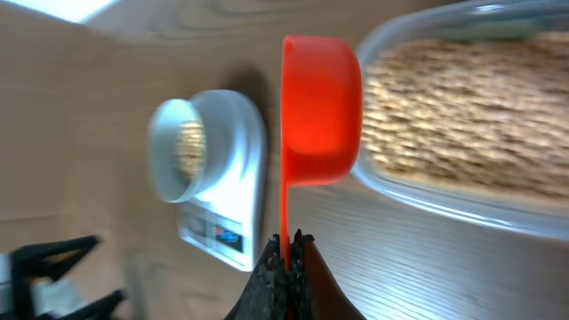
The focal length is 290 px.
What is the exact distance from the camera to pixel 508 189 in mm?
166

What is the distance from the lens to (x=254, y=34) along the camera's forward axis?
0.366 meters

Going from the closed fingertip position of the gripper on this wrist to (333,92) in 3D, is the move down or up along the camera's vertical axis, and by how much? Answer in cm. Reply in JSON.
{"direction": "up", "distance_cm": 5.6}

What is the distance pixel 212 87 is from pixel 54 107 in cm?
71.9

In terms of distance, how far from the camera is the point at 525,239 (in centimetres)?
19.6

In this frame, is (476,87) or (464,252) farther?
(464,252)

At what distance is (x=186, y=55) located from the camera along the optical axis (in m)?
0.466

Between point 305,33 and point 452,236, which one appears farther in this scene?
point 305,33

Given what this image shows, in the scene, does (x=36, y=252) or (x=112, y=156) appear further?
(x=112, y=156)

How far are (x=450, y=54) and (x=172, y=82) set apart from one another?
0.432 meters

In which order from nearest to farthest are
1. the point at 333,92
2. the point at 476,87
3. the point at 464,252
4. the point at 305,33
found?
1. the point at 333,92
2. the point at 476,87
3. the point at 464,252
4. the point at 305,33

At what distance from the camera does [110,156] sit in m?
0.665

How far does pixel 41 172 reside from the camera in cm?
84.5

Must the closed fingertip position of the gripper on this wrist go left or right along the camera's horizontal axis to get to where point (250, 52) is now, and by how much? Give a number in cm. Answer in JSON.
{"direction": "left", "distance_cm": 4.0}

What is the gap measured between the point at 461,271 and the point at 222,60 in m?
0.367

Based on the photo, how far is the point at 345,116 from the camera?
9.4 centimetres

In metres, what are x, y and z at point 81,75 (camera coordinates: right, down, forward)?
(-0.576, -0.240, 0.822)

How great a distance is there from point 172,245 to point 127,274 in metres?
0.206

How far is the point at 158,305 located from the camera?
51.7cm

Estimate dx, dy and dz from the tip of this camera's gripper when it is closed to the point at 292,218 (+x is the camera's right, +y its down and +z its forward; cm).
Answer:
(1.2, 3.2, 23.0)

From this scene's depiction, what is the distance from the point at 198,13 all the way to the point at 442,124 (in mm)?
404

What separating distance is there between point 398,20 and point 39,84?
39.57 inches

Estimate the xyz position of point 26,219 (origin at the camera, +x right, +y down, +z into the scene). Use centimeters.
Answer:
(-74.7, 17.8, 83.5)

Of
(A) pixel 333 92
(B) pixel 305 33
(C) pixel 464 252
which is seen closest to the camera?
(A) pixel 333 92

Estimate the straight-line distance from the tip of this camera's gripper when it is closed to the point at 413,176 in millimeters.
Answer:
132

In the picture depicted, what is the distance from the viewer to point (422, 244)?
0.778 ft

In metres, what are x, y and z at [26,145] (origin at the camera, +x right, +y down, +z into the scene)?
(-0.727, -0.037, 0.812)
